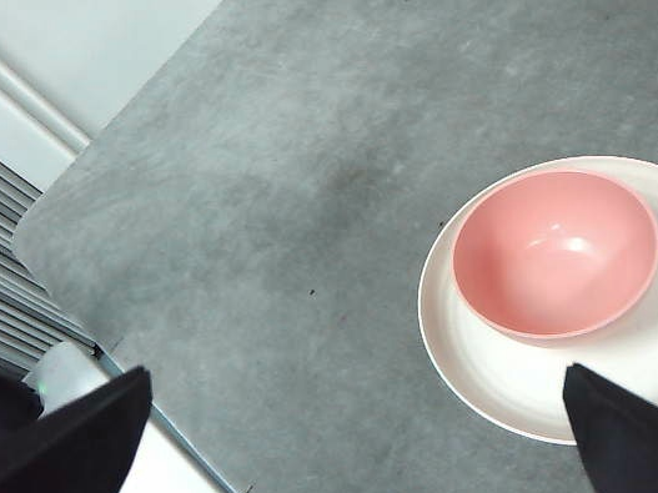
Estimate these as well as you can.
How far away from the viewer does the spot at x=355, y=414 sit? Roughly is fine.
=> 16 in
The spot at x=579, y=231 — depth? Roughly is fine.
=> 15 in
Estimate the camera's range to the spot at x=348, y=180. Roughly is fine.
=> 21 in
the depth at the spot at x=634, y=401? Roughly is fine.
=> 4 in
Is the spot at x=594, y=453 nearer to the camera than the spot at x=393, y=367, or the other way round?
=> the spot at x=594, y=453
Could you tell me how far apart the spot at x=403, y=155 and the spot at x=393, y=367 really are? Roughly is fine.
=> 8 in
